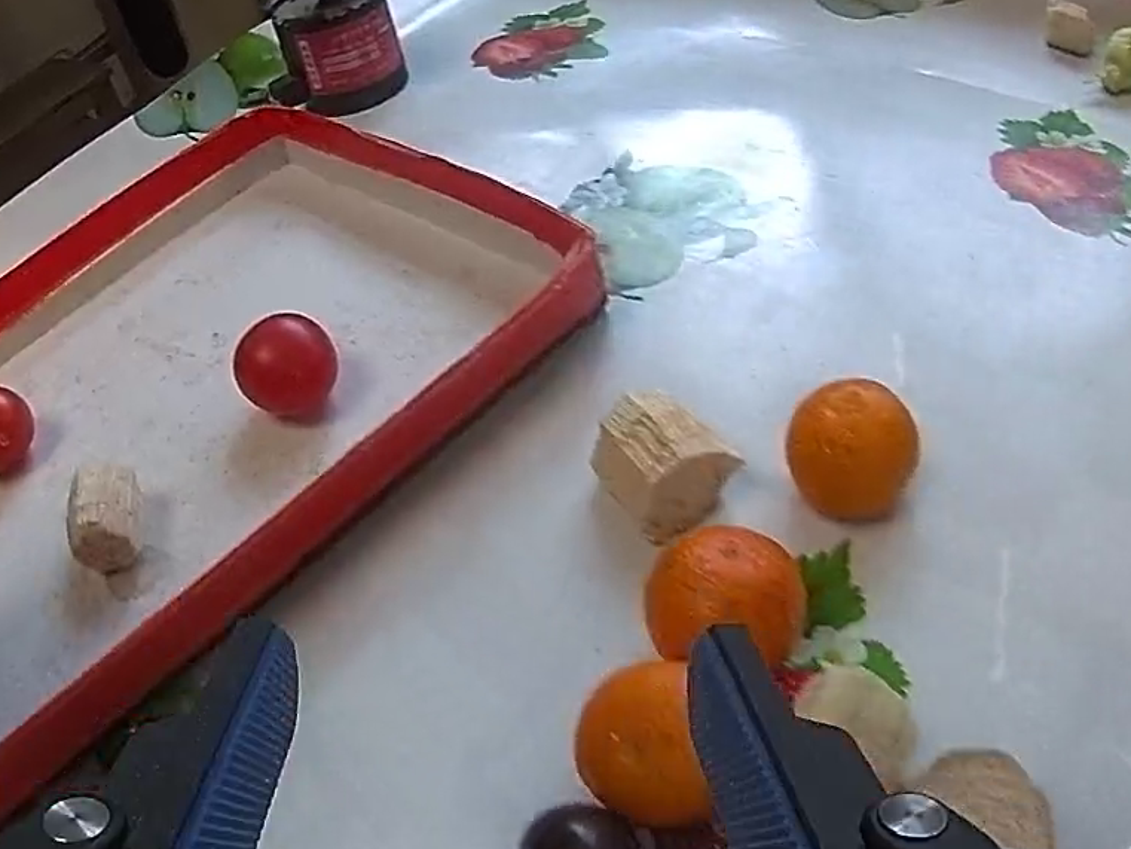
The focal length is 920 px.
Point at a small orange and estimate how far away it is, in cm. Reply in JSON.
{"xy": [853, 431], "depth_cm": 20.8}
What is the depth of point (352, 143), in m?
0.36
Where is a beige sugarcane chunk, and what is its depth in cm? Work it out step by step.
Pixel: (665, 464)
Edges: (620, 503), (699, 419)
Apparent size = sqrt((699 - 620)**2 + (503 - 419)**2) = 115 px
Real size ~ 2.9 cm
Distance = focal length * real size / apparent size = 920 * 2.9 / 115 = 23.2 cm
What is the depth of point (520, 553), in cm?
23.9
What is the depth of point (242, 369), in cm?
27.7
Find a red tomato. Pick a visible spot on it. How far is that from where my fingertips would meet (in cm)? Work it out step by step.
Where the fingertips would meet: pixel (493, 657), depth ~ 12.9 cm
Red tomato: pixel (284, 365), depth ~ 27.3 cm
Forward = object depth - fingertip depth = 27.3 - 12.9 = 14.4 cm
Right of the fingertips ~ -6.2 cm
Down from the fingertips ~ -4.9 cm
Distance = sqrt(forward**2 + right**2 + down**2) = sqrt(14.4**2 + (-6.2)**2 + (-4.9)**2) = 16.4 cm
